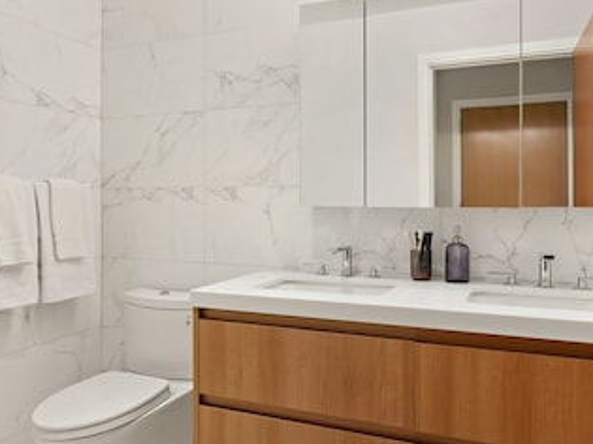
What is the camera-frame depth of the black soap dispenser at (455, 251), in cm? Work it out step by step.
Edge pixels: (457, 225), (457, 283)
Real size parallel to the image plane ~ 19.8 cm
Apparent size = 283 - 225 = 58 px
Focal length ~ 550 px
Depth = focal length * real size / apparent size = 550 * 19.8 / 58 = 187.8 cm
